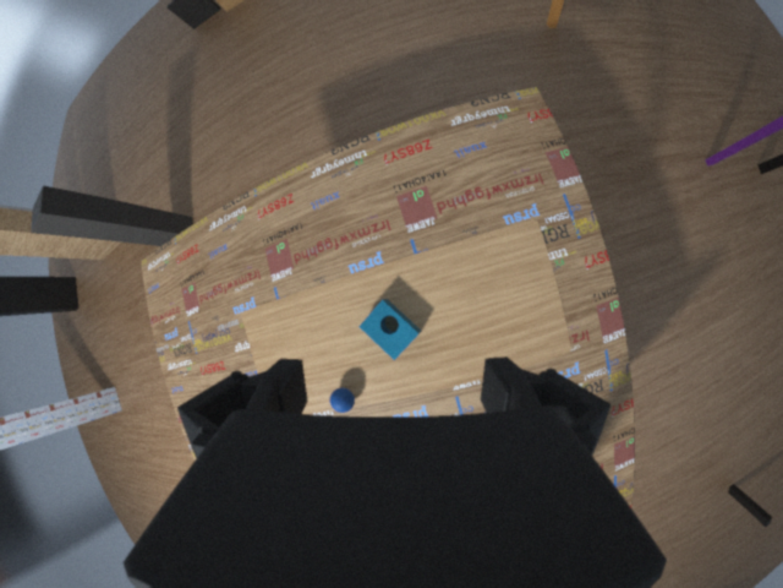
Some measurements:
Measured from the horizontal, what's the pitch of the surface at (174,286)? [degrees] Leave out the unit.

0

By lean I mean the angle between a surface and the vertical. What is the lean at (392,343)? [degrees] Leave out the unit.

90

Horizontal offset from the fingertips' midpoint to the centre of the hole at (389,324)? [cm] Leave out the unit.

6.9

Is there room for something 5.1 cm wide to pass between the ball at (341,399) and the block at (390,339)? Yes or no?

yes

